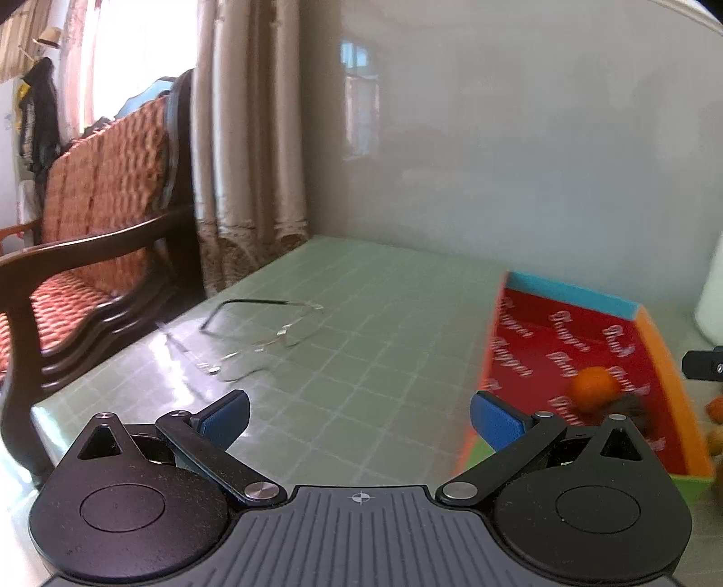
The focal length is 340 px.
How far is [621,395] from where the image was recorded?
0.203m

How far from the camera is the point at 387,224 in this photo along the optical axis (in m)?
0.600

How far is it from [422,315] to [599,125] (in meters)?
0.411

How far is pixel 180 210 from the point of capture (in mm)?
589

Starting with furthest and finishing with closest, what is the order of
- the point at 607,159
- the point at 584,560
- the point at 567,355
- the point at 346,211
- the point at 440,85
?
1. the point at 346,211
2. the point at 440,85
3. the point at 607,159
4. the point at 567,355
5. the point at 584,560

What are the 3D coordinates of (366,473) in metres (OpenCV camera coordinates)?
(0.002, 0.101, 0.196)

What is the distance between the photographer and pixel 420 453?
0.211 meters

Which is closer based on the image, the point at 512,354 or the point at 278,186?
the point at 512,354

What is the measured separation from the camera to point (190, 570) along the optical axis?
0.036 m

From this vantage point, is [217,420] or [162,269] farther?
[162,269]

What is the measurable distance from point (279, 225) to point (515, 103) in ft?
1.547

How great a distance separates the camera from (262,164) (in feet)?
1.868

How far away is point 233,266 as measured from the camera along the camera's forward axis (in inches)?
23.45

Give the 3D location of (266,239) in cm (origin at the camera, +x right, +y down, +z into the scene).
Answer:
(-18.5, -14.2, 62.7)

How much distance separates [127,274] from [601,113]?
3.380 feet

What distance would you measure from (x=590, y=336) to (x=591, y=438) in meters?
0.312

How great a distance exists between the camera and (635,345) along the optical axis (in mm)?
271

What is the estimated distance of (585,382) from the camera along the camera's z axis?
0.215 metres

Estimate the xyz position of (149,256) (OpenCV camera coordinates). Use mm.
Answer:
(-464, -122, 628)

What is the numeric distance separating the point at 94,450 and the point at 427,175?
56.5 centimetres

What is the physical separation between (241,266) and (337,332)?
344 mm

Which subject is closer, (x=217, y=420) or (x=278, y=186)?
(x=217, y=420)

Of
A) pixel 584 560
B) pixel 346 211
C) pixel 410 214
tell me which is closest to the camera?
pixel 584 560
